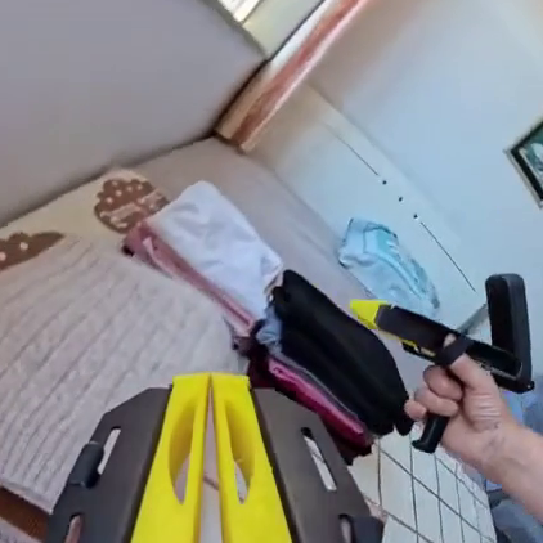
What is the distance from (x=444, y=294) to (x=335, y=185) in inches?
39.74

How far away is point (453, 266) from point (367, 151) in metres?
0.91

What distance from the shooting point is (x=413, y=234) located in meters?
2.24

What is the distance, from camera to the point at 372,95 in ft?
6.43

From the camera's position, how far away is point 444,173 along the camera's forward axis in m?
2.08

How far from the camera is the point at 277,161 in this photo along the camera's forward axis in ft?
7.02

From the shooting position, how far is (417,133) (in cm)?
201.6

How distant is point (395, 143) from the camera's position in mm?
2055

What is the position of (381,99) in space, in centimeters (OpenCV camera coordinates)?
(63.0, -98.0, 196.4)

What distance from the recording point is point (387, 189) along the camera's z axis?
2156 millimetres

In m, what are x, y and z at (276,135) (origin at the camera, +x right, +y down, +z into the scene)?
(0.046, -0.781, 2.080)

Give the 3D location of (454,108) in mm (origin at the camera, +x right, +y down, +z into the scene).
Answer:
(1056, -979, 1931)

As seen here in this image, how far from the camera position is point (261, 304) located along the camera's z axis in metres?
0.70

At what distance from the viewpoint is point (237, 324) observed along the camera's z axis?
2.166 feet
